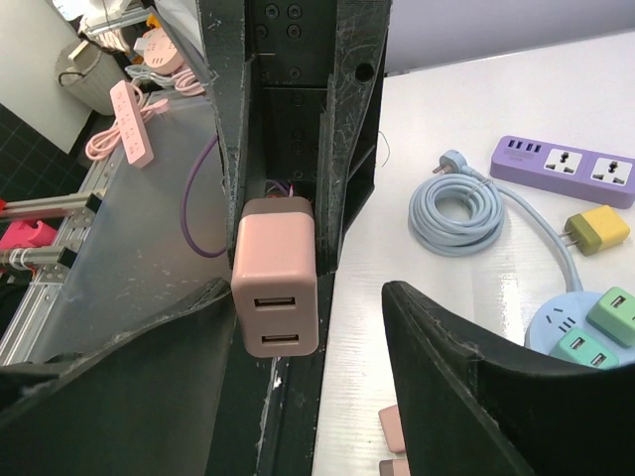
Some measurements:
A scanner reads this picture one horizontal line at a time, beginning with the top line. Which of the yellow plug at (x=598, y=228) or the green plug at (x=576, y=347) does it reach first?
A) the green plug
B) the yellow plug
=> B) the yellow plug
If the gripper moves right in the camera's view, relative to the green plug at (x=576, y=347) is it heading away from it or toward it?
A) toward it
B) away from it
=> A) toward it
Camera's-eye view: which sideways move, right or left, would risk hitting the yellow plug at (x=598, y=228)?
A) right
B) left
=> A) right
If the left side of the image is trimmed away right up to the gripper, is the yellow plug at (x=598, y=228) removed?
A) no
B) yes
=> A) no
